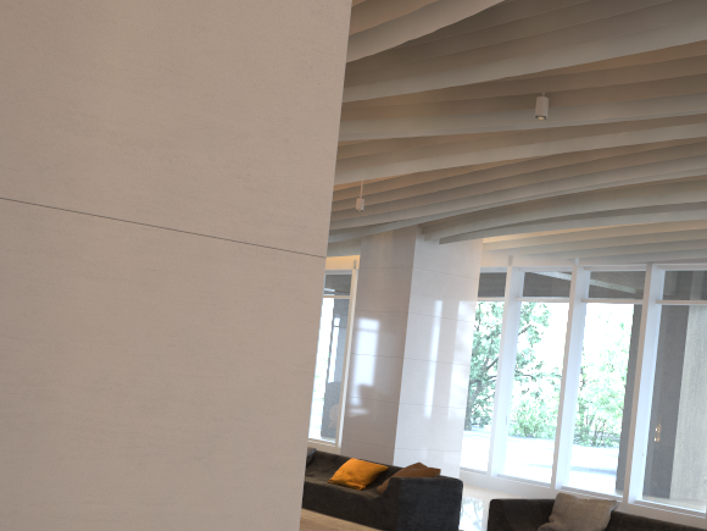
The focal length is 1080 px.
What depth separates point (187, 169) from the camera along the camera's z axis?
2232 millimetres

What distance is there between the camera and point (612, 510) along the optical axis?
9.59 meters

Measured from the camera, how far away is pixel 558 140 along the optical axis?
8.59 m

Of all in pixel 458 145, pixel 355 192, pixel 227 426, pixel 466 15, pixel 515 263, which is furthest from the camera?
pixel 515 263

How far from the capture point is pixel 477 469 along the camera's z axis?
17079 mm

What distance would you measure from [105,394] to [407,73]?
546 centimetres

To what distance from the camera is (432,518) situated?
36.4ft

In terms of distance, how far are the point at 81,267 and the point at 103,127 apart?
27 centimetres

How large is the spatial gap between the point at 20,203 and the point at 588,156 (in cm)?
797

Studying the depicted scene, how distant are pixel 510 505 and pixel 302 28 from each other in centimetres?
791

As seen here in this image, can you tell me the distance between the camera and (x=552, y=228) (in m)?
12.6

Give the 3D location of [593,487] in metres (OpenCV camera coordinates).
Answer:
(3.44, 3.18, 15.12)

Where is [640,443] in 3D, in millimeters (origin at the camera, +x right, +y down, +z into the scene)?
(3948, 2433, 14463)

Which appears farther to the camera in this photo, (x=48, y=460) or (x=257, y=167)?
(x=257, y=167)

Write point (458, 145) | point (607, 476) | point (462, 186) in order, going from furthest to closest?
point (607, 476), point (462, 186), point (458, 145)

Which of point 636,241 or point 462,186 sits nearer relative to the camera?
point 462,186

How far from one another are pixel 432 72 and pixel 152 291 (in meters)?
5.19

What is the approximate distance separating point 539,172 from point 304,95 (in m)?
8.13

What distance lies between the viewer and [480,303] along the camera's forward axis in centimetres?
1763

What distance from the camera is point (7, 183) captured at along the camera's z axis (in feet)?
6.65

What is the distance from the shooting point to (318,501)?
11.9 metres

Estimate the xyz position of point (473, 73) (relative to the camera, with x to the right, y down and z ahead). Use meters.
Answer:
(0.76, -1.19, 6.92)

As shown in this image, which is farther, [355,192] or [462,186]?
[355,192]
